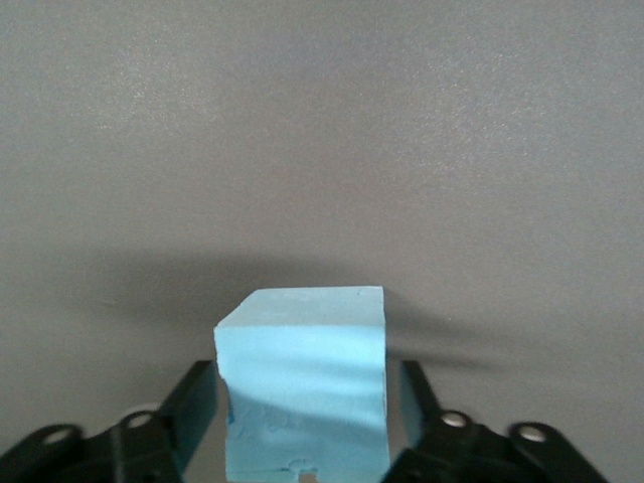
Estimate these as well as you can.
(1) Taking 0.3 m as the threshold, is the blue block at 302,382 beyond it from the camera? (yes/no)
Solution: no
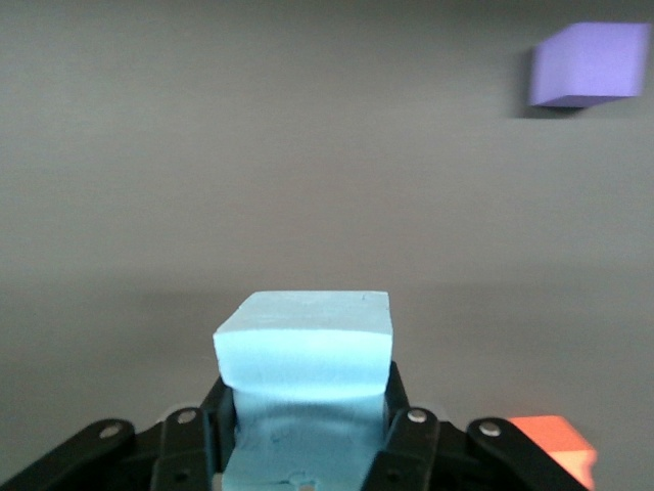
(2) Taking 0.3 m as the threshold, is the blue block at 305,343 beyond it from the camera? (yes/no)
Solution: no
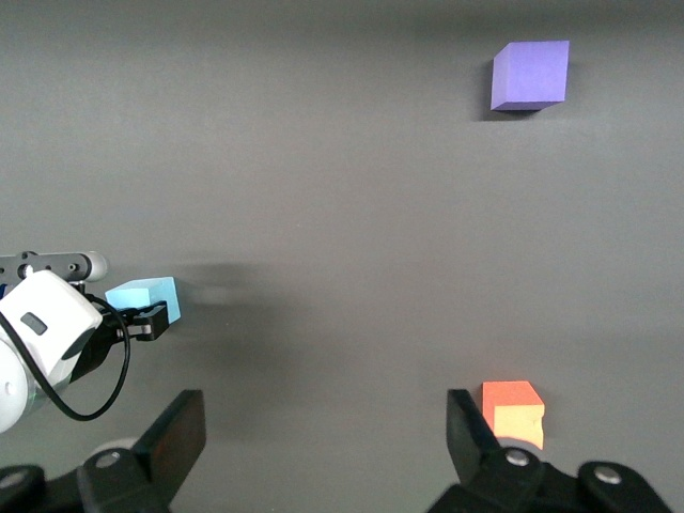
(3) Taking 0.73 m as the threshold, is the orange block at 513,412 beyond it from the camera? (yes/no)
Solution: no
